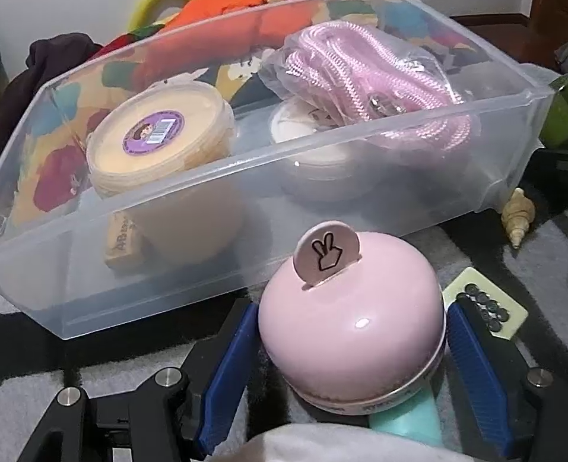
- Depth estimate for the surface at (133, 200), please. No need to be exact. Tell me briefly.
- About 4 inches.
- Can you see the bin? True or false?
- true
